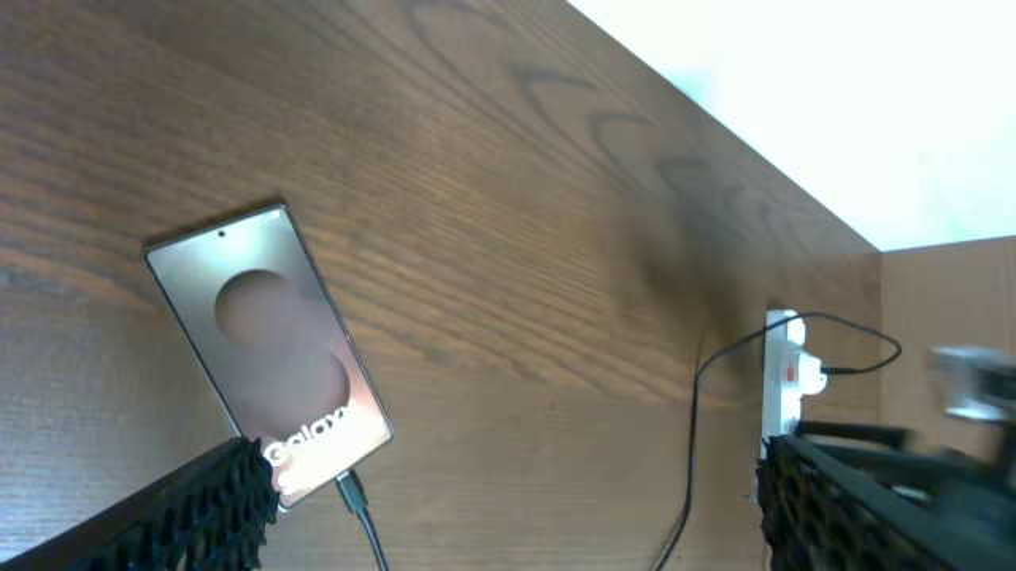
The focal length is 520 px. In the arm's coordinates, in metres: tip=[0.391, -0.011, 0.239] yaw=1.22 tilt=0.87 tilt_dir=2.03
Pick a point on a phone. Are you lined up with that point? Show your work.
Phone: pixel (234, 272)
Where the gripper would land if lowered vertically: (230, 390)
Error right in the image: about -0.003 m
Error up in the image: about 0.065 m
Image right, in the arm's axes = (cos(yaw), sin(yaw)) = (cos(1.22), sin(1.22)) = (0.344, 0.939)
Image up, in the arm's axes = (-sin(yaw), cos(yaw)) = (-0.939, 0.344)
Move = error right * image right + error up * image up = -0.003 * (0.344, 0.939) + 0.065 * (-0.939, 0.344) = (-0.062, 0.020) m
New position = tip + move = (0.391, -0.011) + (-0.062, 0.020) = (0.329, 0.009) m
Length of the move = sqrt((-0.062)^2 + 0.020^2) = 0.065 m
Lined up (within 0.02 m)? 0.065 >= 0.02, so no
